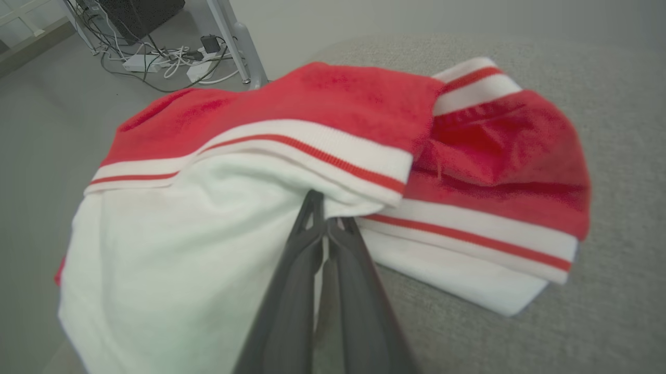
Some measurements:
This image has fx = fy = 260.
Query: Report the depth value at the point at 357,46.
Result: 28.8 cm
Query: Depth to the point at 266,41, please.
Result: 71.3 cm
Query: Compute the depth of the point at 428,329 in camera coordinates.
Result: 10.3 cm
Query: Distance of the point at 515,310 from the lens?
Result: 9.8 cm
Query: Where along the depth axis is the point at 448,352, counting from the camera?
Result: 9.7 cm
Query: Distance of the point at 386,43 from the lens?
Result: 28.1 cm
